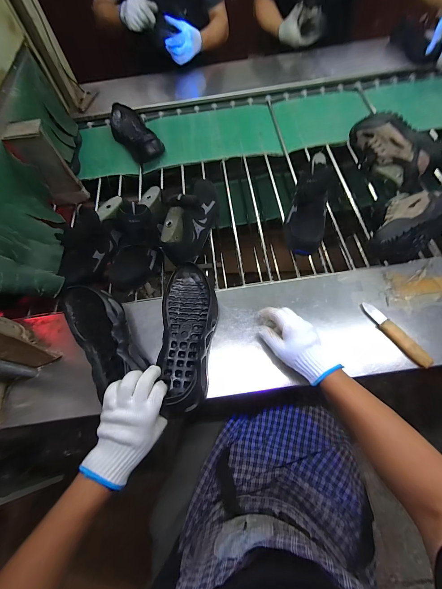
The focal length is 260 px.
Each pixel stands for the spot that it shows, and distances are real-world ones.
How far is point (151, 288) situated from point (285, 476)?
2.163 ft

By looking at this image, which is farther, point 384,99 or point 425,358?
point 384,99

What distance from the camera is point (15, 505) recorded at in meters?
0.69

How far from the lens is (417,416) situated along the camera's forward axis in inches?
43.58

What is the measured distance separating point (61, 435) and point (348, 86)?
144.8 cm

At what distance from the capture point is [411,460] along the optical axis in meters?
0.33

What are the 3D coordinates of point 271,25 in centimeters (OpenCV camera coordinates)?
(22.1, -116.8, 111.2)

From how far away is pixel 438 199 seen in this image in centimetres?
61.0

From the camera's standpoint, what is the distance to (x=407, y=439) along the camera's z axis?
348 mm

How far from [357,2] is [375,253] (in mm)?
1258

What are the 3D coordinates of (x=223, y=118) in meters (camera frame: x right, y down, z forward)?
(0.009, -0.629, 0.914)

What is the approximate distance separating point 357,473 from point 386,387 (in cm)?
79.5

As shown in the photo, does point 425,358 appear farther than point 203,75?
No

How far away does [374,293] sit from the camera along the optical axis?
22.43 inches

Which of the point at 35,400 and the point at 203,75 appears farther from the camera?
the point at 203,75

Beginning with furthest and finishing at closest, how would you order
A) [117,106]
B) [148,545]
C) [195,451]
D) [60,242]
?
[117,106], [60,242], [195,451], [148,545]

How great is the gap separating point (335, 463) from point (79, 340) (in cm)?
58.7

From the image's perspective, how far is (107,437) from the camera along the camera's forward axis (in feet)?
1.28

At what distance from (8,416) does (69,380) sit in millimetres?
115

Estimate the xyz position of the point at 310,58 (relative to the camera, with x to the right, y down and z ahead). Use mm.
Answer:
(363, -952, 1035)

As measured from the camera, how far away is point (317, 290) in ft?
1.92

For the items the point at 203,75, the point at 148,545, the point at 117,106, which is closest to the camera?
the point at 148,545

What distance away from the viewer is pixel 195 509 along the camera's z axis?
19.25 inches
